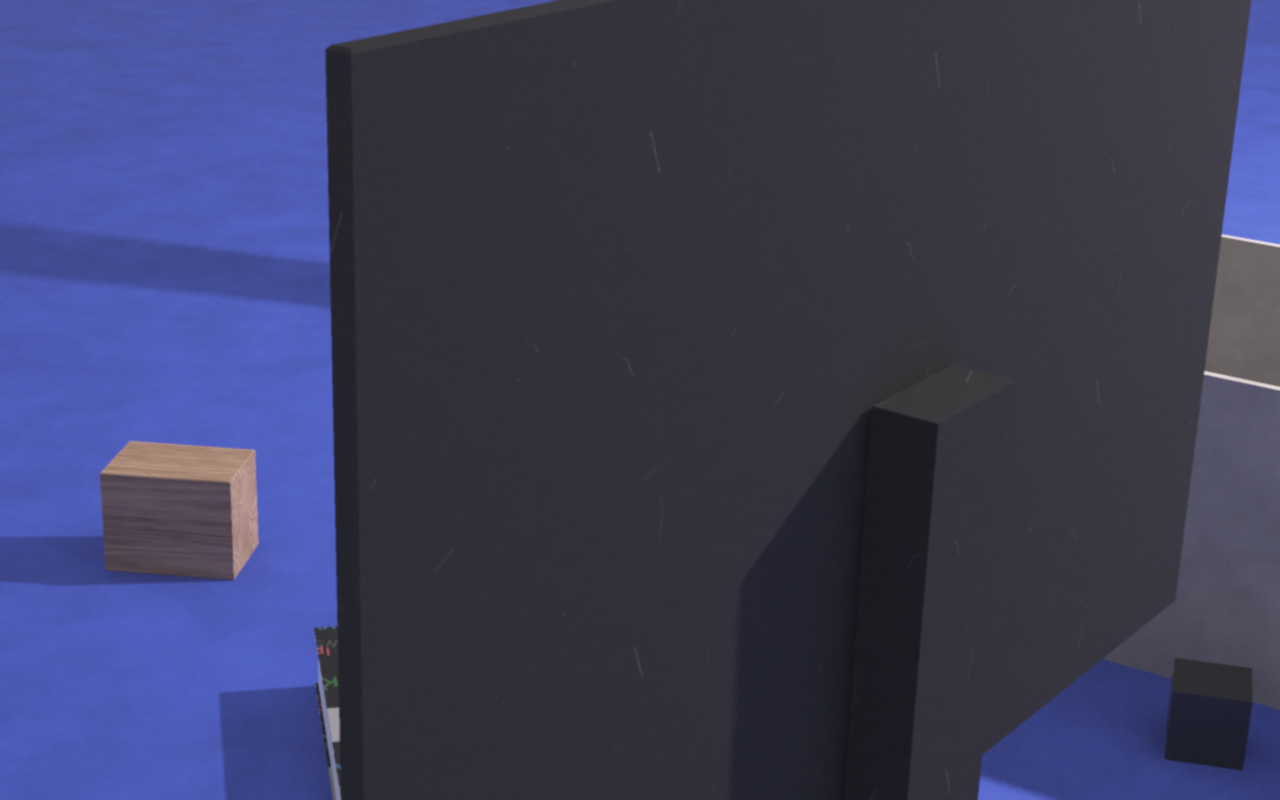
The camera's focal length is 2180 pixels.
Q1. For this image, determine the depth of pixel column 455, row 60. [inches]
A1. 20.3

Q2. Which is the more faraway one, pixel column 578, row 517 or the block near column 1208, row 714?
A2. block near column 1208, row 714

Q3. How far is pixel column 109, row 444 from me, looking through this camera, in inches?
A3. 55.8

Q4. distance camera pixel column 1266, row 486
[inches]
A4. 43.0

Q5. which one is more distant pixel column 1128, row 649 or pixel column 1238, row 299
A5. pixel column 1238, row 299

